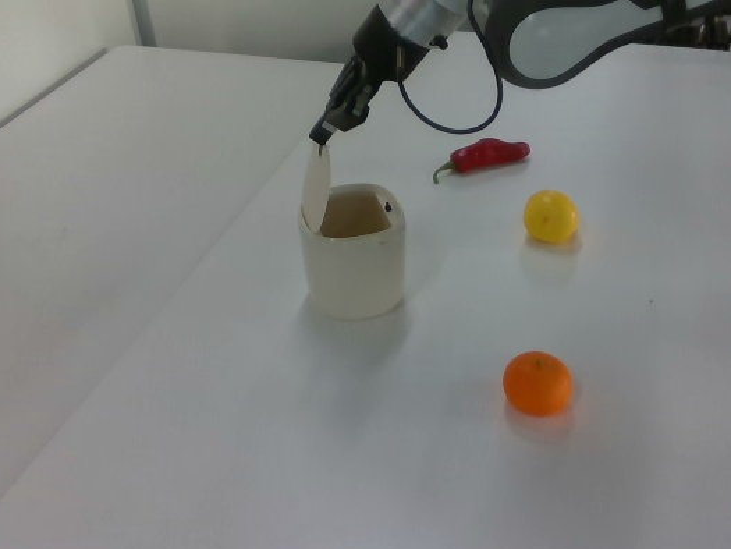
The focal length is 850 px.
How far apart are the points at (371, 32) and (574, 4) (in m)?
0.223
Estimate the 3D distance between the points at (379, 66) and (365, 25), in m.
0.046
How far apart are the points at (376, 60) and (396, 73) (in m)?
0.026
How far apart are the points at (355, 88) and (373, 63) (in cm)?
3.5
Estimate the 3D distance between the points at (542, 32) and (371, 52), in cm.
20.2
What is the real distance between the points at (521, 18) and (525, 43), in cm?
2.2
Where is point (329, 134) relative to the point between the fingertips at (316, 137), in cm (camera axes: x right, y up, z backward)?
1.5, 0.0, 2.1
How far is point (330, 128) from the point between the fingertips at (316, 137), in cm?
3.1
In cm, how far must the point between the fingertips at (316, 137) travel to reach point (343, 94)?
8.0
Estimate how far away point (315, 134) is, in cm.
98.5
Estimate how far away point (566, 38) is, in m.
0.752
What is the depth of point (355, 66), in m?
0.943
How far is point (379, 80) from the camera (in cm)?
90.2
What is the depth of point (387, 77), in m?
0.900
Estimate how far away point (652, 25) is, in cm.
75.5
